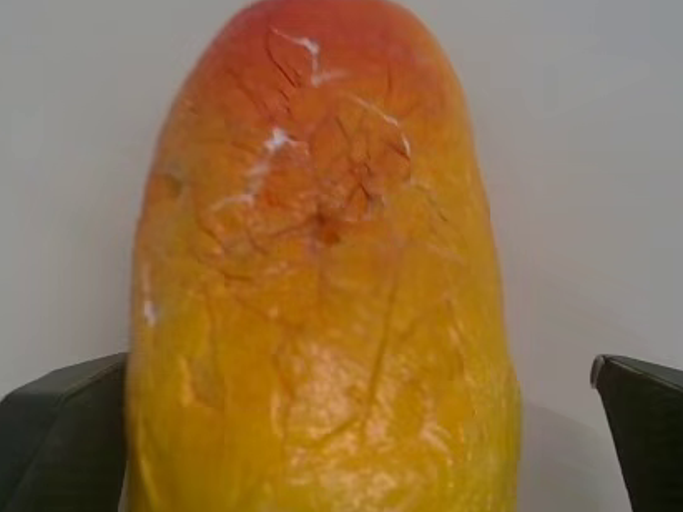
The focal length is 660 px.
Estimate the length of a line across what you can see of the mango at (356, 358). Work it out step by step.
Real size ≈ 4.5 cm
Edges: (128, 358), (509, 358)
Apparent size = 509 - 128 = 381 px
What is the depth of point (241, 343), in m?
0.07
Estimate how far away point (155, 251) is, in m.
0.08
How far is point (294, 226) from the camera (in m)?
0.07
